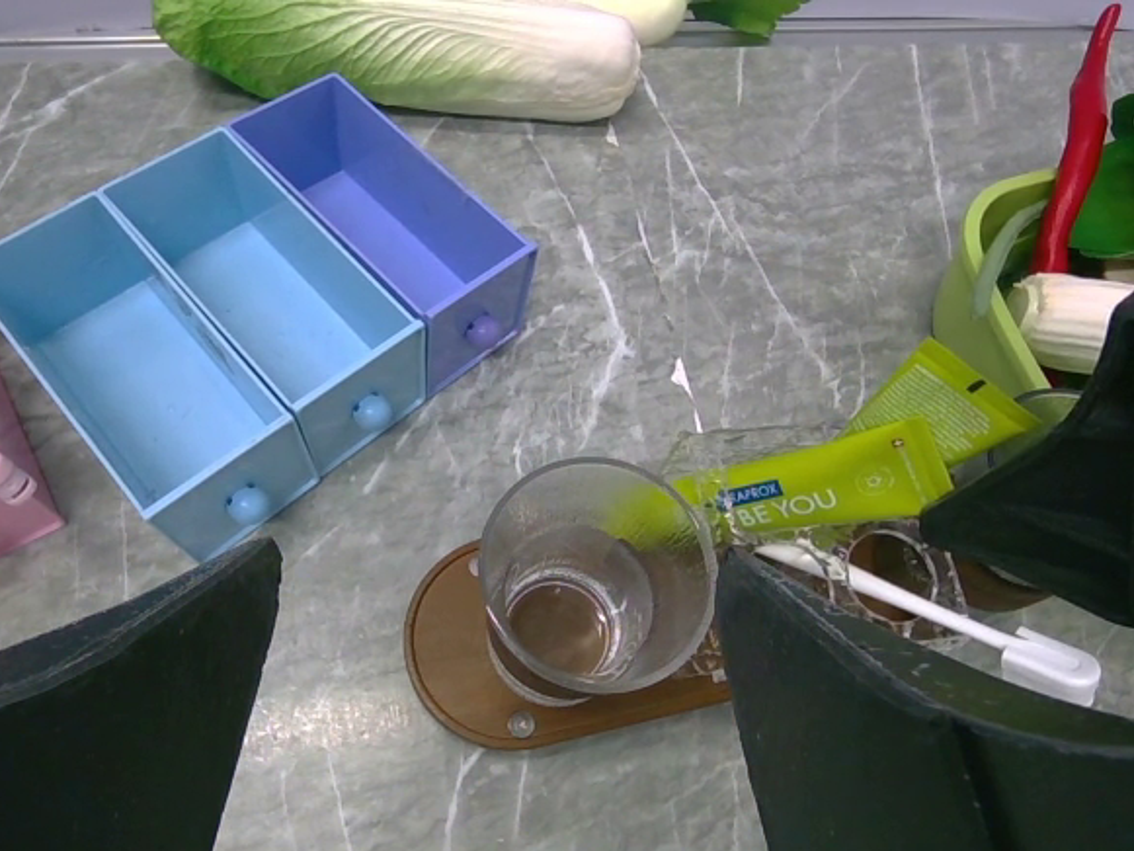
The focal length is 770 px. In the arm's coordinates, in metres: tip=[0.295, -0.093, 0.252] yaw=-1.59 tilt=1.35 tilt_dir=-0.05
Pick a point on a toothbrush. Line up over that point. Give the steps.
Toothbrush: pixel (1051, 668)
Spot straight below the gripper: (454, 727)
Error right in the picture ≈ 0.197 m
Error up in the picture ≈ 0.007 m
Picture right, in the arm's axes = (cos(yaw), sin(yaw)) = (cos(-1.59), sin(-1.59)) = (-0.019, -1.000)
Picture up, in the arm's axes = (-sin(yaw), cos(yaw)) = (1.000, -0.019)
Move = error right · picture right + error up · picture up = 0.197 · (-0.019, -1.000) + 0.007 · (1.000, -0.019) = (0.003, -0.197) m
Goal = tip + move = (0.295, -0.093) + (0.003, -0.197) = (0.298, -0.290) m
Distance to move = √(0.003² + (-0.197)²) = 0.197 m
Lined up before moving (within 0.02 m)? 0.197 ≥ 0.02, so no
